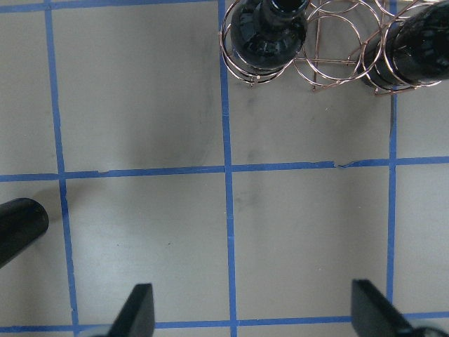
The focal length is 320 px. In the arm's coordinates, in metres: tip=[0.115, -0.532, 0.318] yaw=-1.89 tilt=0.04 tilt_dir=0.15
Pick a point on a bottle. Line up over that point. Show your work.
Bottle: at (269, 28)
Going straight down, the gripper lands at: (239, 196)
Offset right in the picture ~ 0.024 m
Offset up in the picture ~ 0.167 m
Picture right, in the arm's axes = (cos(yaw), sin(yaw)) = (cos(-1.89), sin(-1.89)) = (-0.314, -0.949)
Picture up, in the arm's axes = (-sin(yaw), cos(yaw)) = (0.949, -0.314)
Move = offset right * picture right + offset up * picture up = 0.024 * (-0.314, -0.949) + 0.167 * (0.949, -0.314) = (0.151, -0.075) m
Target = tip + move = (0.115, -0.532) + (0.151, -0.075) = (0.266, -0.607) m
Length of the move = sqrt(0.151**2 + (-0.075)**2) = 0.169 m
Lined up already (within 0.02 m)? 0.169 >= 0.02, so no
